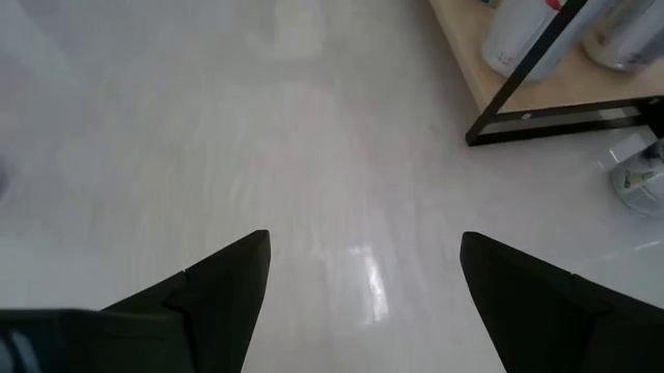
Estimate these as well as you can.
measured depth of pixel x=604, y=278 = 0.268 metres
pixel x=209, y=230 vs pixel x=522, y=319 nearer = Pixel x=522, y=319
further back: pixel x=529, y=349 or pixel x=93, y=251 = Pixel x=93, y=251
closer to viewer pixel x=647, y=141 vs pixel x=465, y=317 = Pixel x=465, y=317
